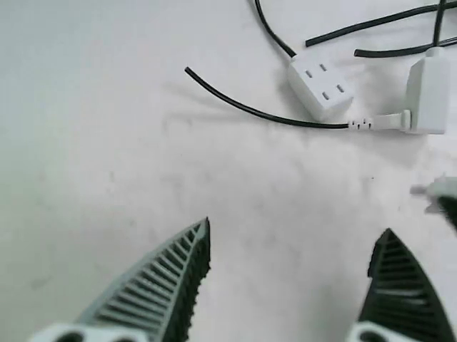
The length of the plug @ (321, 88) is about 52 mm.
